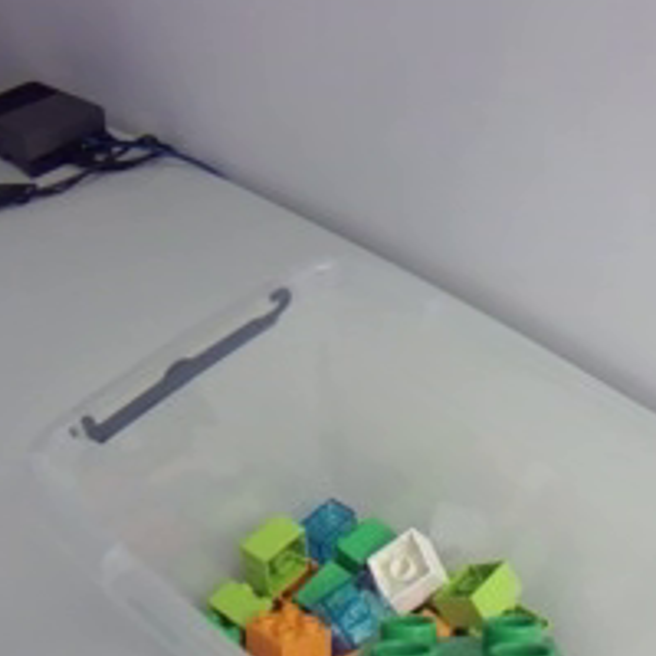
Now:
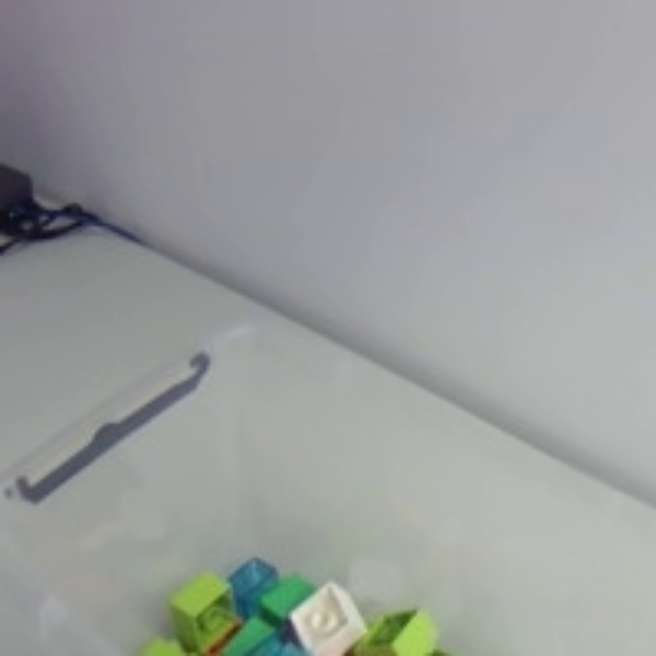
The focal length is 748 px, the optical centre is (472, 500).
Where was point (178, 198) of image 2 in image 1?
[258, 130]
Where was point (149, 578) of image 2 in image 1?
[220, 518]
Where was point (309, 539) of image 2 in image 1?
[391, 481]
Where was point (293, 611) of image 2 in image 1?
[371, 557]
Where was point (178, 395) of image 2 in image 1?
[256, 331]
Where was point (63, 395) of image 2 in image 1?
[136, 328]
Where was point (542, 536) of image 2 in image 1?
[638, 492]
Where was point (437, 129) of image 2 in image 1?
[531, 64]
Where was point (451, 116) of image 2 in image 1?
[545, 51]
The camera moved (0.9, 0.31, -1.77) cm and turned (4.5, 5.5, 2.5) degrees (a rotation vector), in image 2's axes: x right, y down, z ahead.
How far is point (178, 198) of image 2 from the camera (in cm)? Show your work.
Match in image 1: (258, 130)
Lens distortion: too large to triangulate
Depth: about 70.3 cm
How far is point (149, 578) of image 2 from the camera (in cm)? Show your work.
Match in image 1: (220, 518)
Lens distortion: too large to triangulate
Depth: about 36.5 cm
